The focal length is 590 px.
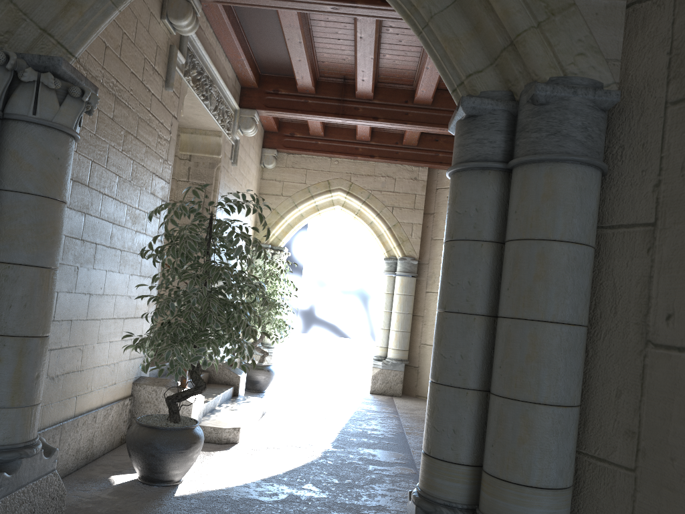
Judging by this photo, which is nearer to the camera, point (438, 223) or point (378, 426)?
point (378, 426)

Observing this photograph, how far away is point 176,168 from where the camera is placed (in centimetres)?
553

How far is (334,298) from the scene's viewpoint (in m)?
9.40

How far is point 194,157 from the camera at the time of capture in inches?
220

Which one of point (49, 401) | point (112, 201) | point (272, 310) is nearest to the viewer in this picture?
point (49, 401)

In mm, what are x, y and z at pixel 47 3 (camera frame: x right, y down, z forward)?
(-967, -924, 1945)

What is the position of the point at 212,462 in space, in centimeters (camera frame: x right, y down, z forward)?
(-80, 109, 364)

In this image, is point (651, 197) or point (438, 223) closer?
point (651, 197)

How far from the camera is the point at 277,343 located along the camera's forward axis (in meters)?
6.30

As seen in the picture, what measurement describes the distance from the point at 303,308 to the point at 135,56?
6260mm

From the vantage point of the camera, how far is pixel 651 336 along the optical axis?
1.62 m

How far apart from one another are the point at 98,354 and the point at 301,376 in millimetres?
5239

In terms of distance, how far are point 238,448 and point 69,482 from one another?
1.25 metres

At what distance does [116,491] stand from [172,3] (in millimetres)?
2909

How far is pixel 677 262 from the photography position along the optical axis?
1576 millimetres

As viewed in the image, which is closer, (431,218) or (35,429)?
(35,429)

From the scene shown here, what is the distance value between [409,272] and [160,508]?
16.9 feet

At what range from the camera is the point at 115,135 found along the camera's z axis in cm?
327

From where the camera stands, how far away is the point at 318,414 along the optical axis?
564 centimetres

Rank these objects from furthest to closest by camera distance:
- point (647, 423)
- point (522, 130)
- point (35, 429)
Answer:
point (35, 429) → point (522, 130) → point (647, 423)

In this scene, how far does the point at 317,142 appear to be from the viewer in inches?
295

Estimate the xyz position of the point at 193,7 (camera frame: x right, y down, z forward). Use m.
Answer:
(-0.96, -1.79, 3.81)

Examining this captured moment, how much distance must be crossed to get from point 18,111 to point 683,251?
2.02 metres
